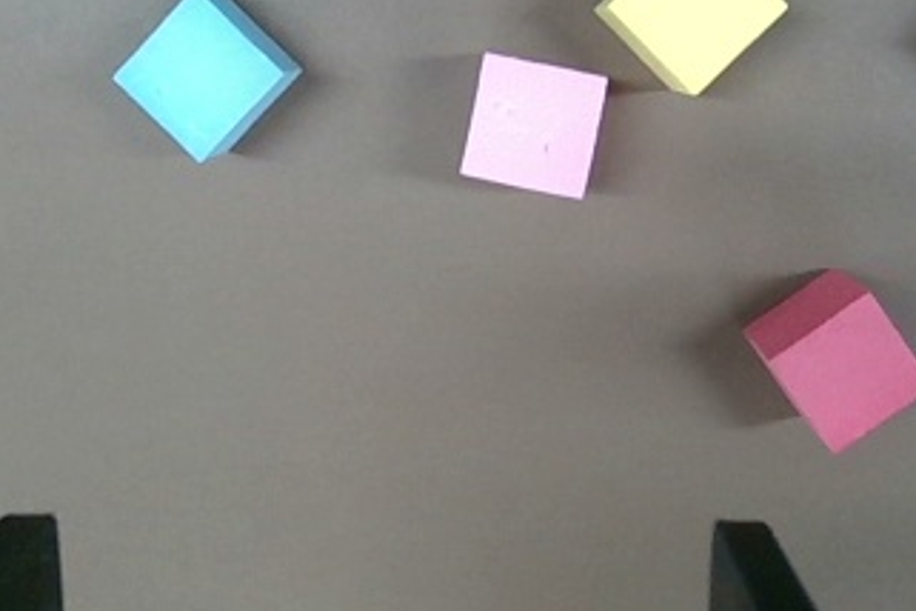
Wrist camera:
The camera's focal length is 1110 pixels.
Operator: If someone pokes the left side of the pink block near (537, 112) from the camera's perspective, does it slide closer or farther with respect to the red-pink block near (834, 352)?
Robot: closer
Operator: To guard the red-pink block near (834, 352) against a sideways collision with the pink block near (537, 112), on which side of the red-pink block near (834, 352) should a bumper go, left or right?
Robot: left
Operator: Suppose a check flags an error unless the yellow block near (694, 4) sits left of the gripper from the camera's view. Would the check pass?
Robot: no
